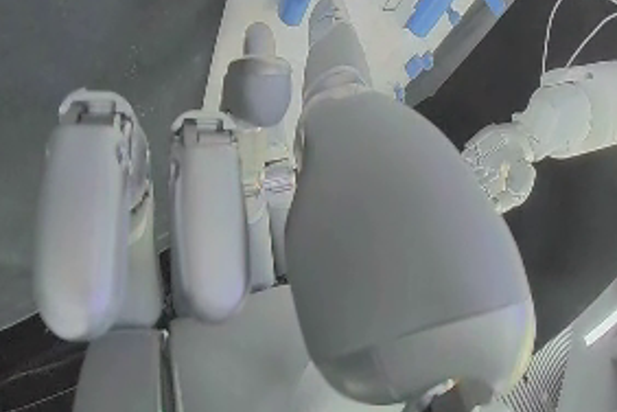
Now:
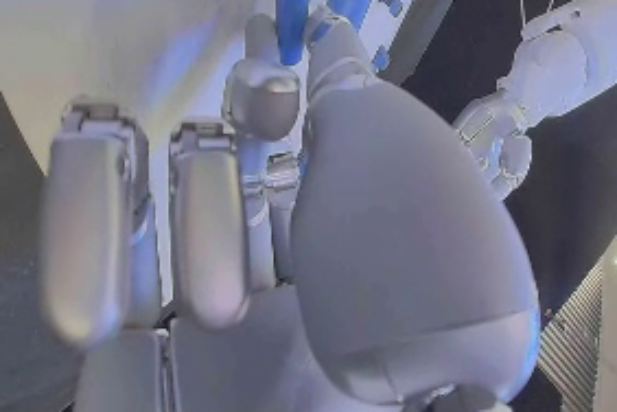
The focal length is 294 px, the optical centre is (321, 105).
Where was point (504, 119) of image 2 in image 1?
[514, 147]
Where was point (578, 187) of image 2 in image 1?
[565, 246]
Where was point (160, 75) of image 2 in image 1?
out of view
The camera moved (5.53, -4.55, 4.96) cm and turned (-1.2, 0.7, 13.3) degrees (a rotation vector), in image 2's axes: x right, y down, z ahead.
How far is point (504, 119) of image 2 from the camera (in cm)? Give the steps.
Match in image 1: (514, 147)
Lens distortion: too large to triangulate
Depth ≈ 34.8 cm
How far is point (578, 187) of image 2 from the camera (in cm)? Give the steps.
Match in image 1: (565, 246)
Lens distortion: too large to triangulate
Depth ≈ 77.3 cm
